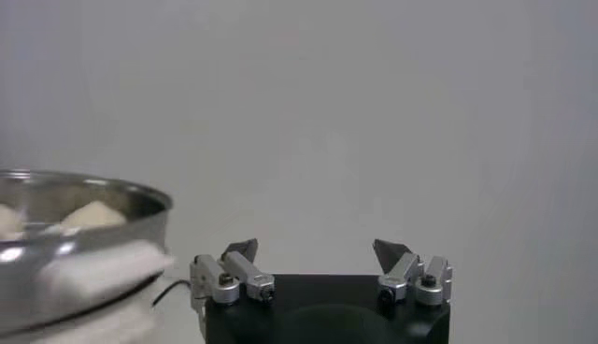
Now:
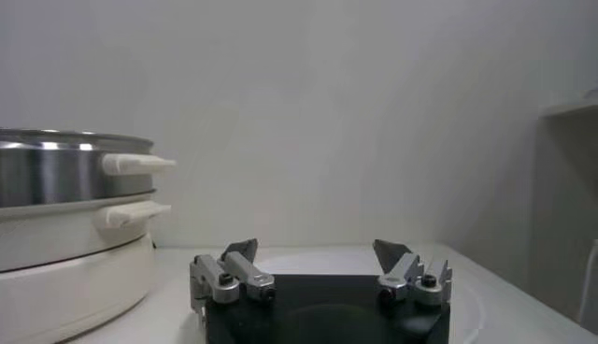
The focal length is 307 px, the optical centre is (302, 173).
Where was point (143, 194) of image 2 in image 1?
[122, 301]
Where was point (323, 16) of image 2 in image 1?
[465, 34]
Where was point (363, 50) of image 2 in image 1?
[523, 93]
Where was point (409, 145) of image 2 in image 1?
[573, 259]
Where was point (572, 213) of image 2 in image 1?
out of view
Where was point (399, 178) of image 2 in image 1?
[539, 304]
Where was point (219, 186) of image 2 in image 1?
[272, 241]
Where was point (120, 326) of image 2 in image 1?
out of view
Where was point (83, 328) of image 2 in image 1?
out of view
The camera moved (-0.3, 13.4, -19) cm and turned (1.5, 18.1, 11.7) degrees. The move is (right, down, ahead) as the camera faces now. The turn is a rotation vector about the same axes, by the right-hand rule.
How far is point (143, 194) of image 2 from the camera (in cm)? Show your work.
In image 1: (122, 301)
Lens distortion: small
With the camera's turn undone = (122, 301) rotated by (-1.5, -18.1, -11.7) degrees = (-3, 404)
Parallax in y = 404 - 194 = 210 px
Pixels from centre = 404 - 173 = 231 px
Depth = (focal length · move down - pixels from centre · move ahead) / parallax = (307 · 13.4 - 231 · (-19)) / 210 = (4113.8 - (-4389)) / 210 = 8502.8 / 210 = 40.5 cm
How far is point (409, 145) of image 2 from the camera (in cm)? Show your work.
In image 1: (573, 259)
Lens distortion: small
With the camera's turn undone = (573, 259) rotated by (-1.5, -18.1, -11.7) degrees = (445, 213)
Parallax in y = 213 - 145 = 68 px
Pixels from centre = 213 - 173 = 40 px
Depth = (focal length · move down - pixels from centre · move ahead) / parallax = (307 · 13.4 - 40 · (-19)) / 68 = (4113.8 - (-760)) / 68 = 4873.8 / 68 = 71.7 cm
